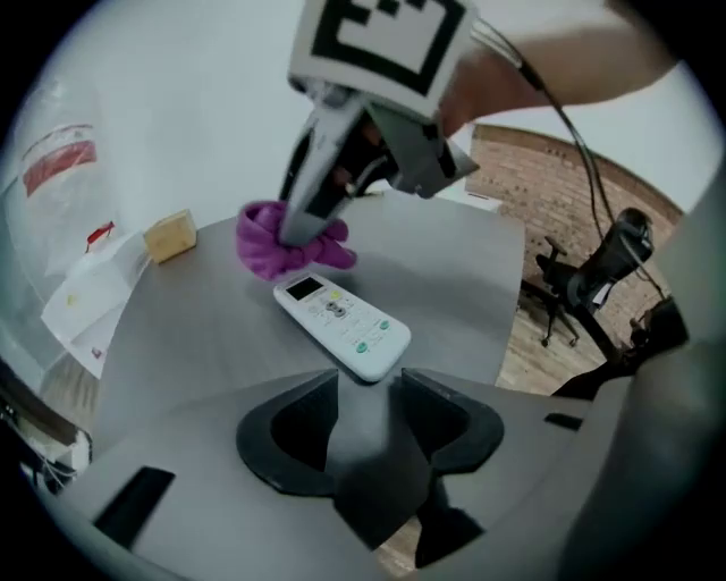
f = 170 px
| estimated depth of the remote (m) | 0.119 |
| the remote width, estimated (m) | 0.048 |
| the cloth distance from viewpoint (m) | 0.123 |
